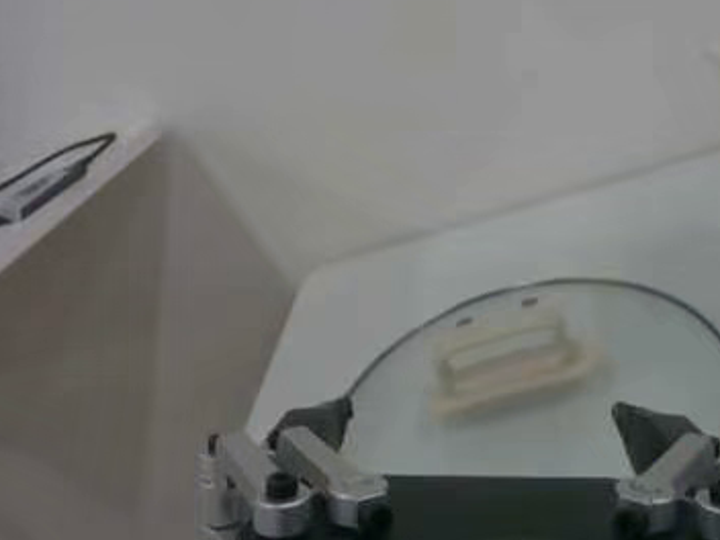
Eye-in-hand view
estimated depth of the cover at (559, 361) - 41 centimeters
pixel (397, 448) depth estimate - 46 centimeters
estimated depth of pixel (645, 148) - 64 centimeters
viewer distance to pixel (316, 373) - 58 centimeters
